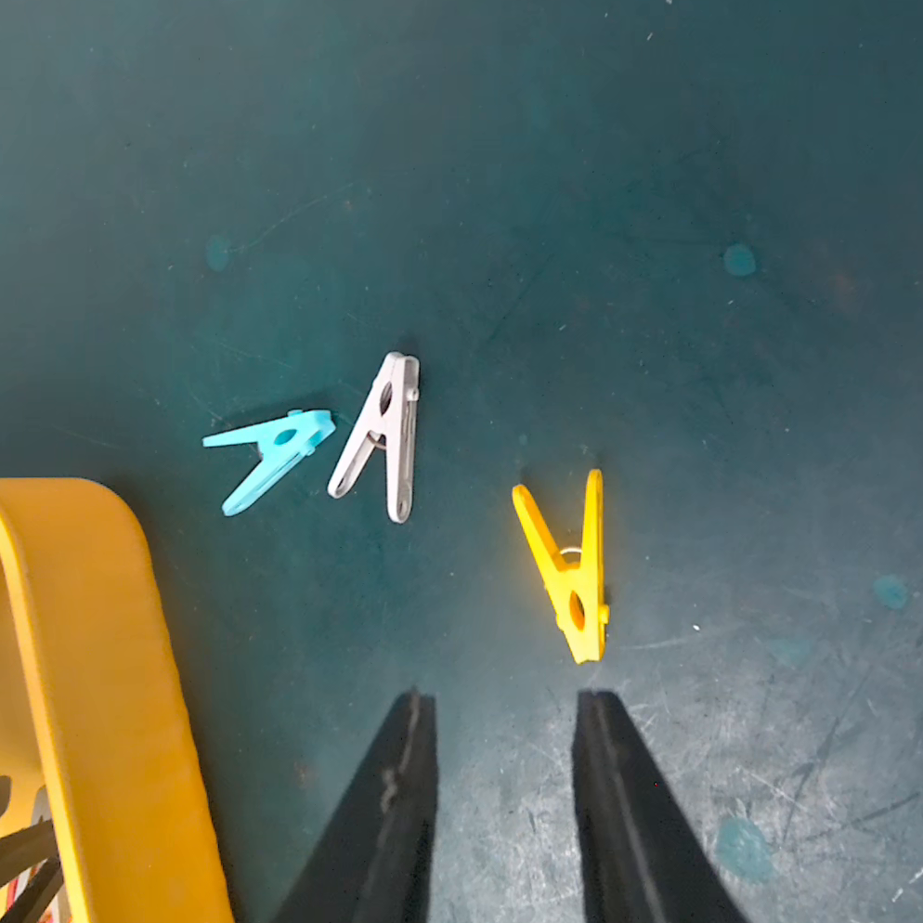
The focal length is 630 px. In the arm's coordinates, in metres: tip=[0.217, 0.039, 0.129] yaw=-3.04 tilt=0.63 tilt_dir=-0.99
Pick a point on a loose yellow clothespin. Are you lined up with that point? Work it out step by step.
Loose yellow clothespin: pixel (570, 577)
Spot straight below the gripper: (605, 586)
Offset right in the image ≈ -0.011 m
Offset up in the image ≈ 0.002 m
Image right, in the arm's axes = (cos(yaw), sin(yaw)) = (cos(-3.04), sin(-3.04)) = (-0.995, -0.101)
Image up, in the arm's axes = (-sin(yaw), cos(yaw)) = (0.101, -0.995)
Move = offset right · image right + offset up · image up = -0.011 · (-0.995, -0.101) + 0.002 · (0.101, -0.995) = (0.011, -0.001) m
New position = tip + move = (0.217, 0.039) + (0.011, -0.001) = (0.228, 0.038) m
Length of the move = √(0.011² + (-0.001)²) = 0.011 m
Lined up (within 0.02 m)? 0.011 < 0.02, so yes
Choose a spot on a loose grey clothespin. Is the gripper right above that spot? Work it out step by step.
Loose grey clothespin: pixel (382, 439)
Spot straight below the gripper: (605, 586)
Offset right in the image ≈ -0.084 m
Offset up in the image ≈ 0.045 m
Image right, in the arm's axes = (cos(yaw), sin(yaw)) = (cos(-3.04), sin(-3.04)) = (-0.995, -0.101)
Image up, in the arm's axes = (-sin(yaw), cos(yaw)) = (0.101, -0.995)
Move = offset right · image right + offset up · image up = -0.084 · (-0.995, -0.101) + 0.045 · (0.101, -0.995) = (0.088, -0.036) m
New position = tip + move = (0.217, 0.039) + (0.088, -0.036) = (0.305, 0.003) m
Length of the move = √(0.088² + (-0.036)²) = 0.095 m
Lined up (within 0.02 m)? 0.095 ≥ 0.02, so no
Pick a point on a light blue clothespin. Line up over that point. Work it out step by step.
Light blue clothespin: pixel (270, 456)
Spot straight below the gripper: (605, 586)
Offset right in the image ≈ -0.133 m
Offset up in the image ≈ 0.038 m
Image right, in the arm's axes = (cos(yaw), sin(yaw)) = (cos(-3.04), sin(-3.04)) = (-0.995, -0.101)
Image up, in the arm's axes = (-sin(yaw), cos(yaw)) = (0.101, -0.995)
Move = offset right · image right + offset up · image up = -0.133 · (-0.995, -0.101) + 0.038 · (0.101, -0.995) = (0.136, -0.024) m
New position = tip + move = (0.217, 0.039) + (0.136, -0.024) = (0.353, 0.015) m
Length of the move = √(0.136² + (-0.024)²) = 0.138 m
Lined up to begin with (within 0.02 m)? 0.138 ≥ 0.02, so no
